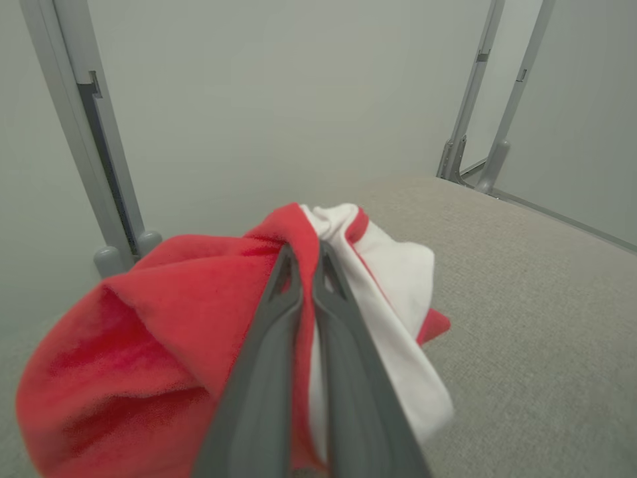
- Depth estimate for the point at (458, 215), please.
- About 41.4 cm.
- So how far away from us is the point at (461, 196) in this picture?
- About 46.5 cm.
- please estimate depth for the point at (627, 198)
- About 85.4 cm.
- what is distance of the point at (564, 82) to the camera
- About 89.9 cm.
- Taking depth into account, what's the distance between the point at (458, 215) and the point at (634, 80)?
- About 75.5 cm.
